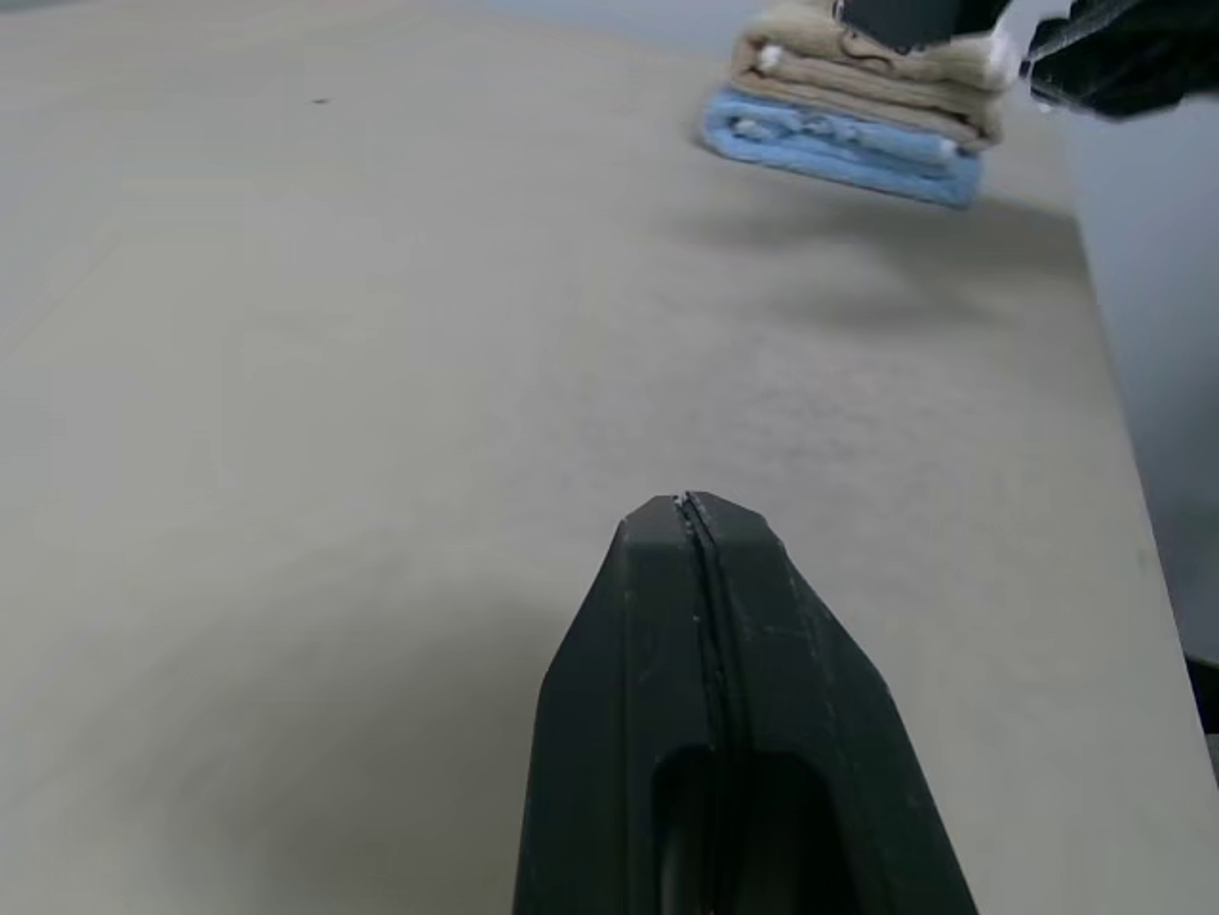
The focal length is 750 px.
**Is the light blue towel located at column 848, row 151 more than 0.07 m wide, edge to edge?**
No.

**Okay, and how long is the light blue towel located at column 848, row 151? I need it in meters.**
0.163 m.

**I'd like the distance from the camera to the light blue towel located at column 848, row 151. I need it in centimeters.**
43.2 cm.

